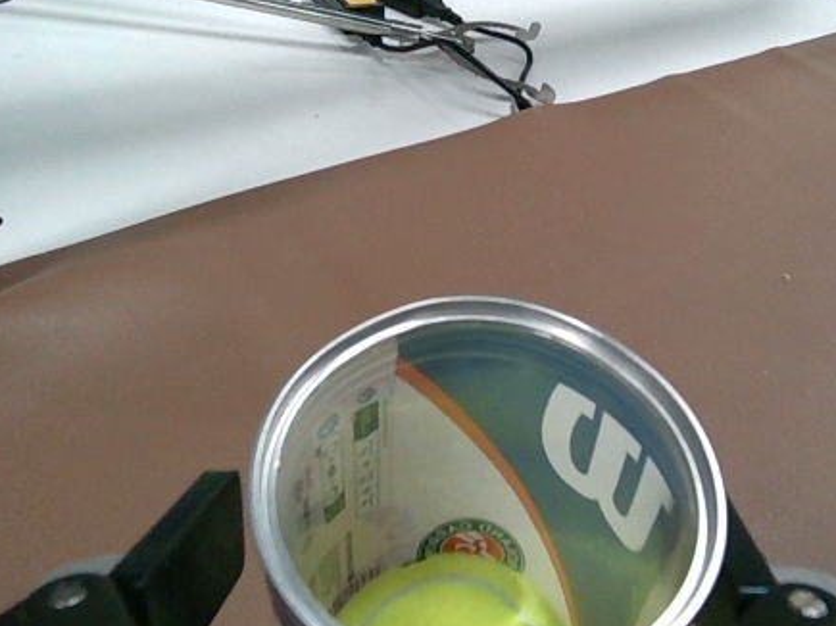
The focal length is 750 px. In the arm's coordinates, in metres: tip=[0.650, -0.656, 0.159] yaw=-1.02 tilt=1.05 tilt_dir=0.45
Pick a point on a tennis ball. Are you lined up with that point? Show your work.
Tennis ball: at (458, 615)
Going straight down, the gripper lands at: (454, 565)
Gap right in the image ≈ 0.001 m
Gap up in the image ≈ -0.010 m
Image right, in the arm's axes = (cos(yaw), sin(yaw)) = (cos(-1.02), sin(-1.02)) = (0.523, -0.852)
Image up, in the arm's axes = (-sin(yaw), cos(yaw)) = (0.852, 0.523)
Move = gap right × image right + gap up × image up = 0.001 × (0.523, -0.852) + (-0.010) × (0.852, 0.523) = (-0.008, -0.006) m
Goal = tip + move = (0.650, -0.656) + (-0.008, -0.006) = (0.642, -0.662) m
Length of the move = √((-0.008)² + (-0.006)²) = 0.010 m
Lined up (within 0.02 m)? 0.010 < 0.02, so yes
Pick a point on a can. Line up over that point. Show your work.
Can: at (485, 425)
Going straight down, the gripper lands at: (454, 565)
Gap right in the image ≈ 0.002 m
Gap up in the image ≈ 0.014 m
Image right, in the arm's axes = (cos(yaw), sin(yaw)) = (cos(-1.02), sin(-1.02)) = (0.523, -0.852)
Image up, in the arm's axes = (-sin(yaw), cos(yaw)) = (0.852, 0.523)
Move = gap right × image right + gap up × image up = 0.002 × (0.523, -0.852) + 0.014 × (0.852, 0.523) = (0.013, 0.006) m
Goal = tip + move = (0.650, -0.656) + (0.013, 0.006) = (0.663, -0.650) m
Length of the move = √(0.013² + 0.006²) = 0.014 m
Lined up to begin with (within 0.02 m)? 0.014 < 0.02, so yes
